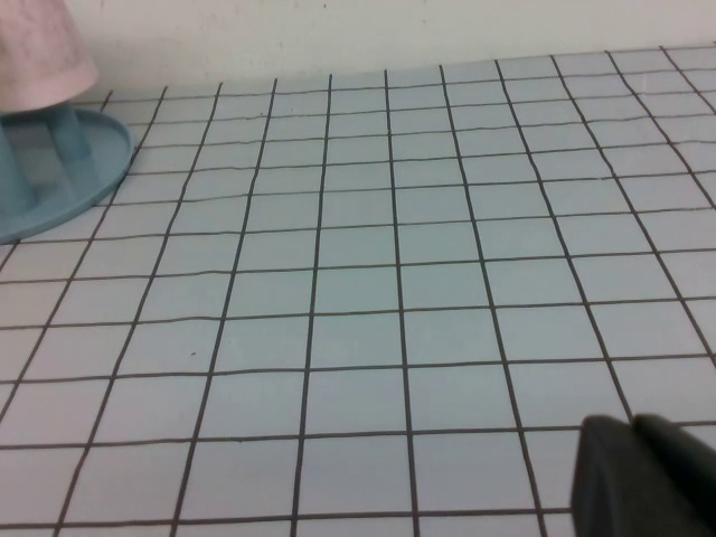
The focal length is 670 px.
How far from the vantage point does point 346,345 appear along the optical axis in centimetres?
31.4

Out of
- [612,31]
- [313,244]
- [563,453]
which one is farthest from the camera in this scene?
[612,31]

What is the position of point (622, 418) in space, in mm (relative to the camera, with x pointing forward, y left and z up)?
(276, -111, -58)

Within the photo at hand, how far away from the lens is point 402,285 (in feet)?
1.125

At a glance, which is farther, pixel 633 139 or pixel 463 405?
pixel 633 139

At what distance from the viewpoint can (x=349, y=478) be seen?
26.2 centimetres

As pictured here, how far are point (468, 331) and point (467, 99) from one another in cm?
23.3

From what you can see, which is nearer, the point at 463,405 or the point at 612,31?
the point at 463,405

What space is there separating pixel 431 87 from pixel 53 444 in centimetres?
35.8

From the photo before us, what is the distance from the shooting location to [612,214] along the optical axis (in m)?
0.380

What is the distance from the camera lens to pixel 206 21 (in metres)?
0.502

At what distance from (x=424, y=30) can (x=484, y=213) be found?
0.651 ft

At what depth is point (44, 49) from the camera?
38.8cm

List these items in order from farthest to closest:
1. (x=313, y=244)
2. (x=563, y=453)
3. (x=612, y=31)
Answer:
(x=612, y=31), (x=313, y=244), (x=563, y=453)

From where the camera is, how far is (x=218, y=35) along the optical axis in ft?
1.668

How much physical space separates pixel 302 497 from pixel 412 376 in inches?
2.87

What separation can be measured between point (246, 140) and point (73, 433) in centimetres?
24.2

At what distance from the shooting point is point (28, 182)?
1.338 ft

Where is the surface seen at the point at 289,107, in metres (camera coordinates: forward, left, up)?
(0.493, 0.044, 0.123)

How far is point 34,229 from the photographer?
389 mm

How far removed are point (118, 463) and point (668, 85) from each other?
17.40 inches

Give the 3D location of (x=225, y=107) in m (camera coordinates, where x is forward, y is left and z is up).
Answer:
(0.498, 0.091, 0.124)
